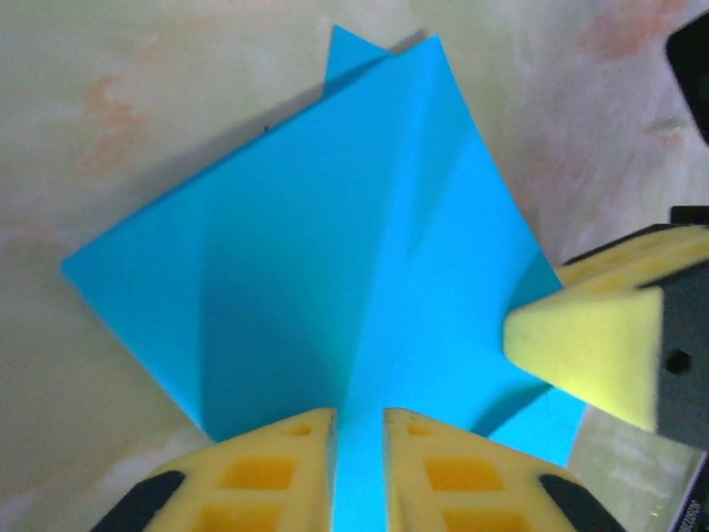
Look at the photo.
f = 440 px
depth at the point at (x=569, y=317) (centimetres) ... 11.2
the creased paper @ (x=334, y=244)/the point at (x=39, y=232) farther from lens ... creased paper @ (x=334, y=244)
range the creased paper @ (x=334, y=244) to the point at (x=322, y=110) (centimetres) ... 2.8
